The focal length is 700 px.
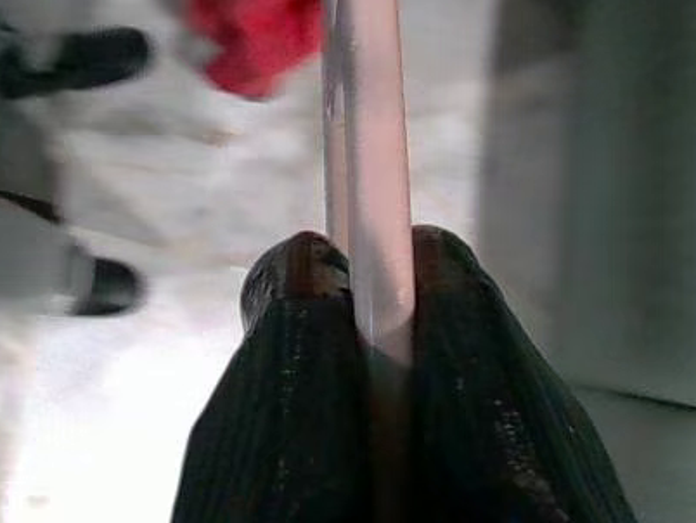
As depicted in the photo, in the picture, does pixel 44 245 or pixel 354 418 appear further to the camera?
pixel 44 245

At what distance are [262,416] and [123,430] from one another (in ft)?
2.518

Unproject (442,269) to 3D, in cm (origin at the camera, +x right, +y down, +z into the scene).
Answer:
(1.1, 0.1, 8.0)

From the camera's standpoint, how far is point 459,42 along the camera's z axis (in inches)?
35.58

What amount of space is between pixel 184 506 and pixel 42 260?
42.4 cm

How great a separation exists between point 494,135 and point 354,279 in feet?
2.843

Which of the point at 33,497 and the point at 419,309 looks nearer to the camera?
the point at 419,309

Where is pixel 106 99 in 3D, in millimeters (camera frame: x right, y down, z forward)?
(-282, -189, 791)

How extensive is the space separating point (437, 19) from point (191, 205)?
1.321 ft

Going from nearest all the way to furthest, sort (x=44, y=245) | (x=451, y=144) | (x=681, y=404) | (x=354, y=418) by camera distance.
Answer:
(x=354, y=418)
(x=44, y=245)
(x=681, y=404)
(x=451, y=144)

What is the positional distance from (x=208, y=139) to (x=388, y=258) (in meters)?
0.768

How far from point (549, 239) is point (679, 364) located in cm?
35.8

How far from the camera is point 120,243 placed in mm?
781

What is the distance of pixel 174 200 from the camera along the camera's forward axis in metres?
0.797

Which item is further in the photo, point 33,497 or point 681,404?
point 33,497

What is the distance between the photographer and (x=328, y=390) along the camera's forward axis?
2.56 inches

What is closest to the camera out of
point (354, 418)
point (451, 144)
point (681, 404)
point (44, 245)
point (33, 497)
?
point (354, 418)

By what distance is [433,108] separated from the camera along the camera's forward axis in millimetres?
891

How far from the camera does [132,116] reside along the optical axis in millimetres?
795

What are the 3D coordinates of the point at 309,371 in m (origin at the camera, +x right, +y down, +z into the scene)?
(-0.004, 0.010, 0.066)

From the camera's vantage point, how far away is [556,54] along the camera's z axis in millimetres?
929

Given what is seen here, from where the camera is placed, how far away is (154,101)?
2.629ft

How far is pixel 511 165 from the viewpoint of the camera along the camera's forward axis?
0.909m
